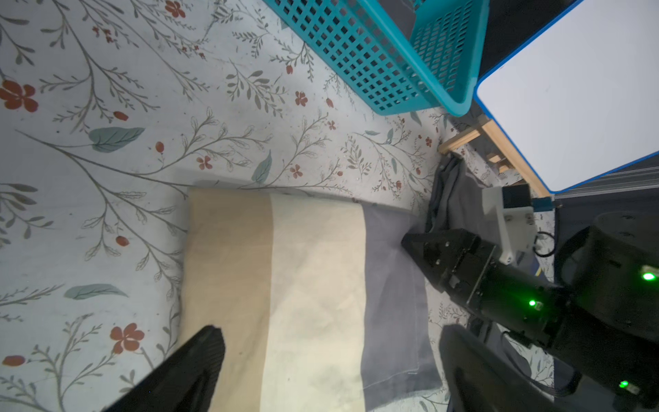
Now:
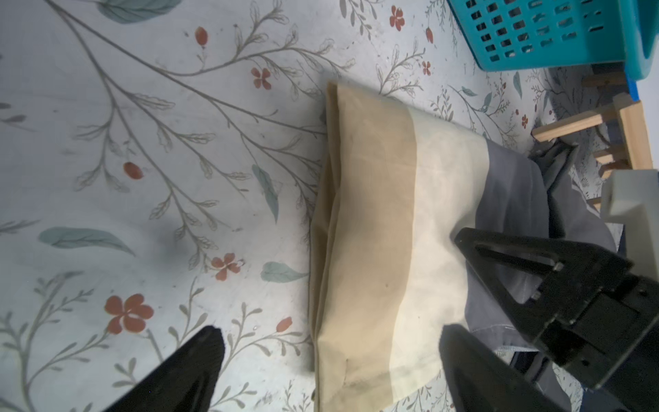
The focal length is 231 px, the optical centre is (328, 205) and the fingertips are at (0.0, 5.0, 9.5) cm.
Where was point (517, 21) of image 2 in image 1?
[383, 87]
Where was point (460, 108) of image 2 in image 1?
[367, 146]
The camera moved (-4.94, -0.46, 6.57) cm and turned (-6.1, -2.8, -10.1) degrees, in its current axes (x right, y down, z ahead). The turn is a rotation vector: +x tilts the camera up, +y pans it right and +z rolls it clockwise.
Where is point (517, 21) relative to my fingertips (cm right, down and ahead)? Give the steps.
In image 1: (383, 87)
Lens distortion: small
Corrected for the turn = (383, 87) rotated by (6.1, 2.8, 10.1) degrees = (423, 66)
Shift in x = 423 − 517 = -94 px
Pixels from centre = 423 − 328 = 95 px
Depth = (focal length × move right − pixels from centre × move ahead) / shift = (231 × (-4.94) − 95 × 6.57) / (-94) = (-1141.14 − 624.15) / (-94) = -1765.29 / (-94) = 18.8 cm
Right of the camera ≈ 15.5 cm
Down from the camera ≈ -14.1 cm
Offset = (right, down, depth) − fingertips = (15.5, -14.1, 18.8) − (0.0, 5.0, 9.5) = (15.5, -19.1, 9.3) cm
Is that point where the fingertips would close? no
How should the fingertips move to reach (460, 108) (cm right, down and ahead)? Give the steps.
In image 1: (367, 146)
Lens distortion: small
Corrected for the turn = (367, 146) rotated by (6.1, 2.8, 10.1) degrees = (393, 128)
Shift in x = 393 − 460 = -67 px
Pixels from centre = 393 − 328 = 65 px
Depth = (focal length × move right − pixels from centre × move ahead) / shift = (231 × (-4.94) − 65 × 6.57) / (-67) = (-1141.14 − 427.05) / (-67) = -1568.19 / (-67) = 23.4 cm
Right of the camera ≈ 13.4 cm
Down from the camera ≈ -9.2 cm
Offset = (right, down, depth) − fingertips = (13.4, -9.2, 23.4) − (0.0, 5.0, 9.5) = (13.4, -14.2, 13.9) cm
Is that point where the fingertips would close? no
